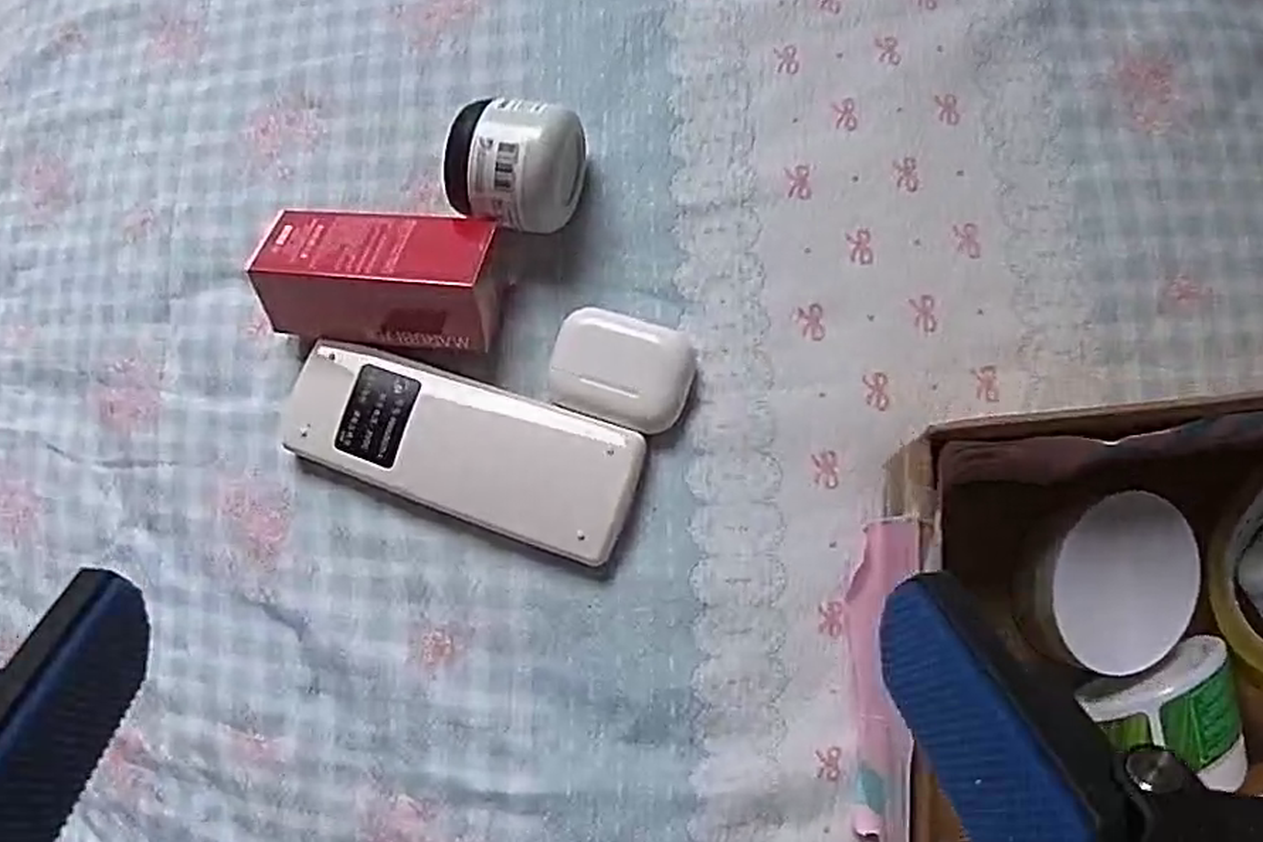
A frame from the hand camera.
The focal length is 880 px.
Find the distance between the small black-and-white jar at pixel x=518, y=160 and the camera. Use inches.
Roughly 13.6 inches.
Find the distance between the red box at pixel x=374, y=275 and the camera. Use inches.
Roughly 13.9 inches.
Find the distance between the green-labelled jar at pixel x=1165, y=713 and the camera. Use inches.
Roughly 8.4 inches.
Find the distance between the white earbud case at pixel x=621, y=367 and the camera. Use inches.
Roughly 13.8 inches.
Find the distance between the white-lidded jar at pixel x=1123, y=579 and the camera. Use inches.
Roughly 9.8 inches.
Find the distance between the white remote at pixel x=464, y=452 and the camera. Use inches.
Roughly 14.1 inches.
Measure the width of the white earbud case at pixel x=621, y=367 from the image. Use inches.
Roughly 2.4 inches.
